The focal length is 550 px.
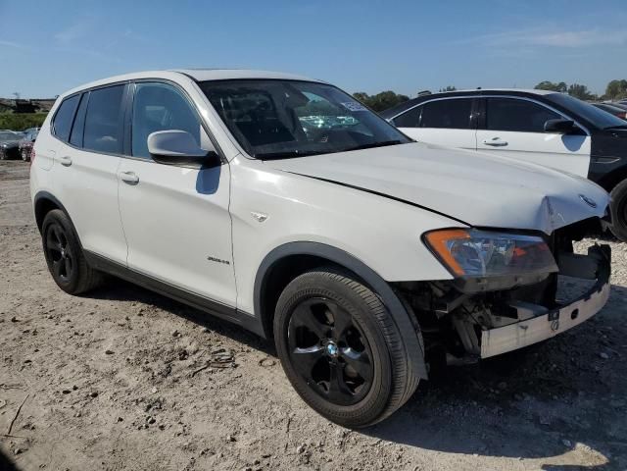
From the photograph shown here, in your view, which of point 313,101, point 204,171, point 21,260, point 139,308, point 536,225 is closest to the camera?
point 536,225

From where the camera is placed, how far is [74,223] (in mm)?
4324

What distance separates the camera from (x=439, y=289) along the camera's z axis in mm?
2414

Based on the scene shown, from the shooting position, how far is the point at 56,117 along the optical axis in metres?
4.81

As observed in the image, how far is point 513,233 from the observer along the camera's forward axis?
2.33m

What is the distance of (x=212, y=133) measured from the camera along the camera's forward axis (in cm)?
312

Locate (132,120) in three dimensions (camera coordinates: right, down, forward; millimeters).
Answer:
(-1246, -793, 3787)

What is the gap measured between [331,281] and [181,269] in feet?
4.00

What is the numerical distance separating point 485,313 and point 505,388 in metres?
0.86

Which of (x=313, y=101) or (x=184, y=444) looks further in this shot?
(x=313, y=101)

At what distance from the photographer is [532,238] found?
2348mm

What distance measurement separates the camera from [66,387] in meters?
3.28

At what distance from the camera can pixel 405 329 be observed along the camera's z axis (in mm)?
2367

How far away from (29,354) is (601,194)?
372 cm

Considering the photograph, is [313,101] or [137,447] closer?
[137,447]

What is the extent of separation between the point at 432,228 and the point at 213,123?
150 cm

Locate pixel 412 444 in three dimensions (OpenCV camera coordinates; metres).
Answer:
(0.48, 1.00, 2.65)

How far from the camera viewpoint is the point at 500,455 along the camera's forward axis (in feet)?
8.29

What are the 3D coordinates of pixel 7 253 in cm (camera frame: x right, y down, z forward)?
(-359, 21, 644)

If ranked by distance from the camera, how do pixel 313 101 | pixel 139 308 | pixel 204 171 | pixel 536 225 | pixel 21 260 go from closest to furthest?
1. pixel 536 225
2. pixel 204 171
3. pixel 313 101
4. pixel 139 308
5. pixel 21 260

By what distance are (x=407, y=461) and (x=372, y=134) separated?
2061mm

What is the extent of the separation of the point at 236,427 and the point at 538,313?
5.17 feet

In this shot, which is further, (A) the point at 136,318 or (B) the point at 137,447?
(A) the point at 136,318
